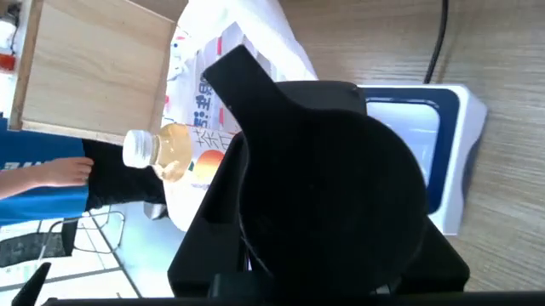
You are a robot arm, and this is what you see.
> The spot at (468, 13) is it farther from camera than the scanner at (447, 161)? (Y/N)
Y
